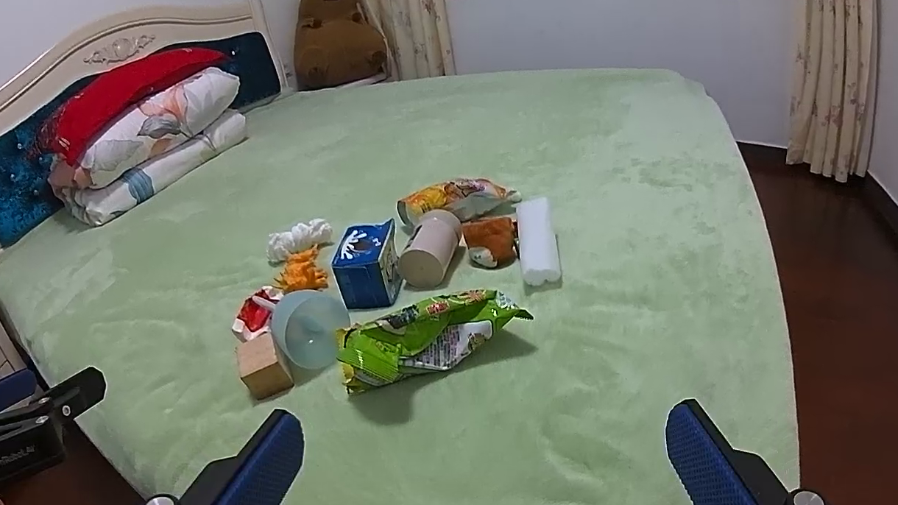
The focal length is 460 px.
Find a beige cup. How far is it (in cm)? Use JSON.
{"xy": [433, 251], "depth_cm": 42.5}
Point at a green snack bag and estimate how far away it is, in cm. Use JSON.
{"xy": [426, 339], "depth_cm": 31.5}
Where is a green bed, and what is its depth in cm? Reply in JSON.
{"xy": [628, 188], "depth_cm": 57.2}
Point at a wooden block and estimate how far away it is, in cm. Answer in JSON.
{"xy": [266, 365], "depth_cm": 31.9}
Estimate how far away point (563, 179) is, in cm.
62.9
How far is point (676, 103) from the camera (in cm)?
98.0
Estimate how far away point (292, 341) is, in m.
0.334
